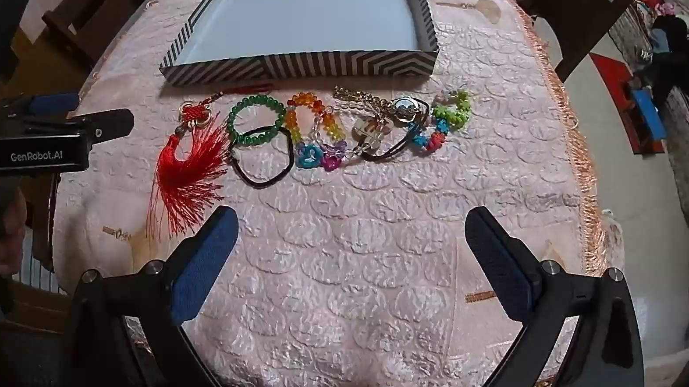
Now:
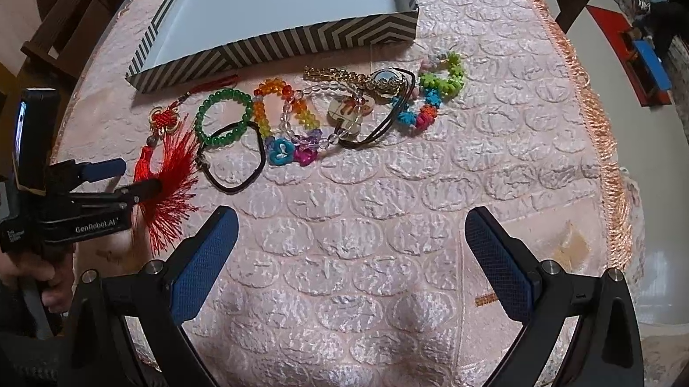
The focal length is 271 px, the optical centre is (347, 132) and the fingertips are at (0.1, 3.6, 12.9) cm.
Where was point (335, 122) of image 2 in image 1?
[359, 137]
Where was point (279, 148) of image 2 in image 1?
[309, 153]
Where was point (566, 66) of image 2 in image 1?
[558, 110]
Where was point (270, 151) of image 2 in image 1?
[300, 155]
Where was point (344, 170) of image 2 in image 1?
[363, 178]
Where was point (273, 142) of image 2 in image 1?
[304, 147]
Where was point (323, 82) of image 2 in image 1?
[350, 101]
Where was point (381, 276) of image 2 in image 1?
[388, 271]
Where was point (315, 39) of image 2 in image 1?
[347, 63]
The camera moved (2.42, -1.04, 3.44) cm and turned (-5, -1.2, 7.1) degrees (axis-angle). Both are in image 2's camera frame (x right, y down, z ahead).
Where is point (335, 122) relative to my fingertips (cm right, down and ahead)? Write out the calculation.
Same point in image 1: (359, 137)
Lens distortion: small
Corrected for the turn = (359, 137) rotated by (5, 1.2, -7.1) degrees = (364, 111)
Parallax in x = 364 − 335 = 29 px
Pixels from centre = 364 − 347 = 17 px
Depth = (focal length × move right − pixels from centre × move ahead) / parallax = (271 × 2.42 − 17 × 3.44) / 29 = (655.82 − 58.48) / 29 = 597.34 / 29 = 20.6 cm
Right of the camera = (x − centre x) × depth / focal length = (335 − 347) × 20.6 / 271 = -0.9 cm
Down from the camera = (y − centre y) × depth / focal length = (122 − 132) × 20.6 / 271 = -0.8 cm
Offset = (right, down, depth) − fingertips = (-0.9, -0.8, 20.6) − (0.1, 3.6, 12.9) = (-1.0, -4.4, 7.7) cm
Between the fingers? no
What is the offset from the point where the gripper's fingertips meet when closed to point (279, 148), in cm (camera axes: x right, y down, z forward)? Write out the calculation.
Same point in image 1: (309, 153)
Lens distortion: small
Corrected for the turn = (309, 153) rotated by (5, 1.2, -7.1) degrees = (316, 133)
Parallax in x = 316 − 279 = 37 px
Pixels from centre = 316 − 347 = -31 px
Depth = (focal length × move right − pixels from centre × move ahead) / parallax = (271 × 2.42 − (-31) × 3.44) / 37 = (655.82 − (-106.64)) / 37 = 762.46 / 37 = 20.6 cm
Right of the camera = (x − centre x) × depth / focal length = (279 − 347) × 20.6 / 271 = -5.2 cm
Down from the camera = (y − centre y) × depth / focal length = (148 − 132) × 20.6 / 271 = 1.2 cm
Offset = (right, down, depth) − fingertips = (-5.2, 1.2, 20.6) − (0.1, 3.6, 12.9) = (-5.3, -2.4, 7.7) cm
Between the fingers? no
